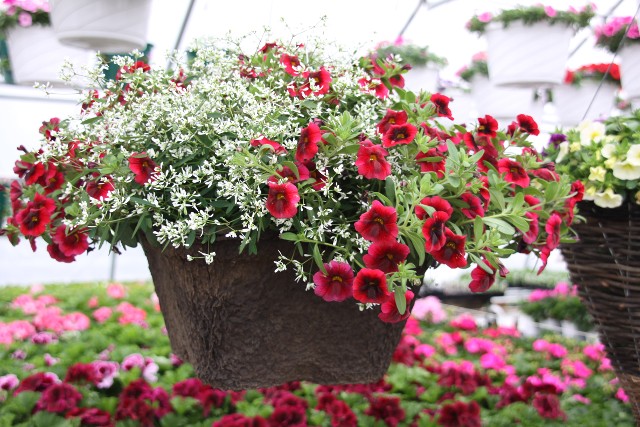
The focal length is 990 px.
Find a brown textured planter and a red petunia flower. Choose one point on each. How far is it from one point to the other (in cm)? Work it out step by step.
Brown textured planter: pixel (264, 322), depth ≈ 109.6 cm
Red petunia flower: pixel (378, 223), depth ≈ 100.5 cm
Gap across the image ≈ 16.3 cm
Depth gap = 109.6 - 100.5 = 9.1 cm
Distance = sqrt(gap across the image^2 + depth gap^2) = sqrt(16.3^2 + 9.1^2) = 18.7 cm
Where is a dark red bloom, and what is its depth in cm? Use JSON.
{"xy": [59, 398], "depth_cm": 149.7}
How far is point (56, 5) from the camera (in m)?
1.584
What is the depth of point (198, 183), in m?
1.099
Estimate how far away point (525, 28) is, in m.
2.222
